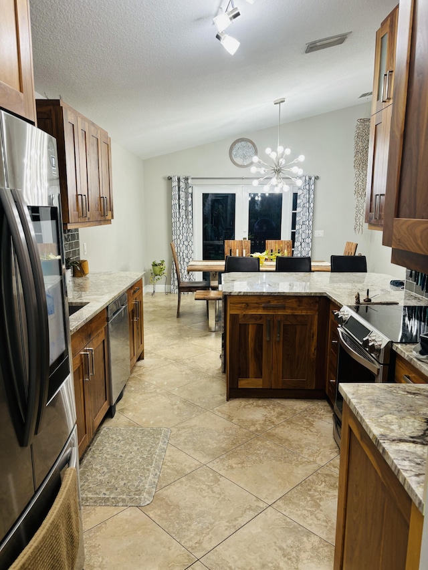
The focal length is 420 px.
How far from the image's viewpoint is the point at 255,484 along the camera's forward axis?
231 centimetres

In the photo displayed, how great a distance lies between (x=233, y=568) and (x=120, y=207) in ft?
15.8

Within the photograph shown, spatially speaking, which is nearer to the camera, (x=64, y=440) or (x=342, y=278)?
(x=64, y=440)

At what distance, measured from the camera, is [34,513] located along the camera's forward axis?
129 centimetres

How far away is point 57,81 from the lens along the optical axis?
288 cm

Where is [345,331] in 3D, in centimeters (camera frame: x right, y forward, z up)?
(78, 250, -27)

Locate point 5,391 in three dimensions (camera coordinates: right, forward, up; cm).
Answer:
(-56, 112, -29)

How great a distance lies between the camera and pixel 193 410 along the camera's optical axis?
3.18 meters

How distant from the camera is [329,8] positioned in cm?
296

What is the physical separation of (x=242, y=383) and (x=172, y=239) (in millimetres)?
4603

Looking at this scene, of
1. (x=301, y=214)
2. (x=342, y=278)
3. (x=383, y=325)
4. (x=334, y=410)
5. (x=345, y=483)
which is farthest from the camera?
(x=301, y=214)

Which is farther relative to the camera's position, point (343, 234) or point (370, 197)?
point (343, 234)

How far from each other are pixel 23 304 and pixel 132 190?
5.63 metres

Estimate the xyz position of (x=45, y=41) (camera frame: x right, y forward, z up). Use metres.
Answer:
(-0.93, 2.32, 1.35)

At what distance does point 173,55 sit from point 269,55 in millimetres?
1089

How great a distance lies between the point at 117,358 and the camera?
10.1 feet

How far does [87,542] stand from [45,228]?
1442mm

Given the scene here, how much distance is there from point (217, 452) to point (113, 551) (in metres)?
0.91

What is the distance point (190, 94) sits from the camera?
4.02 meters

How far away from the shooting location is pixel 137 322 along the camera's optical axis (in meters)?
3.86

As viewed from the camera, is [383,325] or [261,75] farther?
[261,75]

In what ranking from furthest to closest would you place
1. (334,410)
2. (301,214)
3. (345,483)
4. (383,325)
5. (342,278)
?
(301,214) > (342,278) > (334,410) > (383,325) > (345,483)

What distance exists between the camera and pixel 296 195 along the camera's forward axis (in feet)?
24.4
